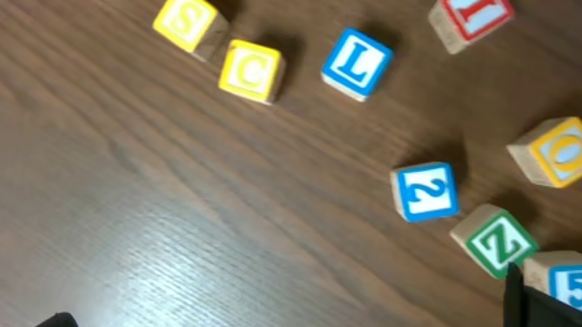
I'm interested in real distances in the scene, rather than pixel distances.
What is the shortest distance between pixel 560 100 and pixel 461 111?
0.191 ft

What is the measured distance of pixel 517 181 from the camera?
0.262 m

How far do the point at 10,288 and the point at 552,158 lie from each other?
37.4cm

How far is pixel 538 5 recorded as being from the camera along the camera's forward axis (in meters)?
0.258

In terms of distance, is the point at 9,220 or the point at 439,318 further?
the point at 9,220

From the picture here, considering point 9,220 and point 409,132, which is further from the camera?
point 9,220

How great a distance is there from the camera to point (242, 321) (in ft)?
0.936

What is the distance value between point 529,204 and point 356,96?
0.128 meters

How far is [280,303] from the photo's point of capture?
0.925 ft

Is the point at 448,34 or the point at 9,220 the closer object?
the point at 448,34

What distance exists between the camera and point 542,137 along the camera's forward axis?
0.760 ft

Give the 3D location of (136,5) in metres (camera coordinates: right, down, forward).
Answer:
(-0.105, -0.107, 0.285)

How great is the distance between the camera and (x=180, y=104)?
11.19 inches

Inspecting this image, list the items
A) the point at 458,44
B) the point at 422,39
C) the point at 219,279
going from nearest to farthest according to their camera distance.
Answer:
1. the point at 458,44
2. the point at 422,39
3. the point at 219,279

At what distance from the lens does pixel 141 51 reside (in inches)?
11.25

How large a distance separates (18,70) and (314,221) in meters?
0.237

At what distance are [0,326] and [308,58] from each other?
0.303 meters

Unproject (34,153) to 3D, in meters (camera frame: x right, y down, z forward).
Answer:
(-0.186, -0.008, 0.298)

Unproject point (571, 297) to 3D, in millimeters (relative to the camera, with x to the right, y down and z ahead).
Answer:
(155, 75, 233)

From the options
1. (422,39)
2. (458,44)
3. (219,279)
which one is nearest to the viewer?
(458,44)

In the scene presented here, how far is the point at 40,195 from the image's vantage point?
299mm

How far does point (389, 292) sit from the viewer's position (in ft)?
0.898

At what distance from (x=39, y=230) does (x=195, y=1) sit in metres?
0.200
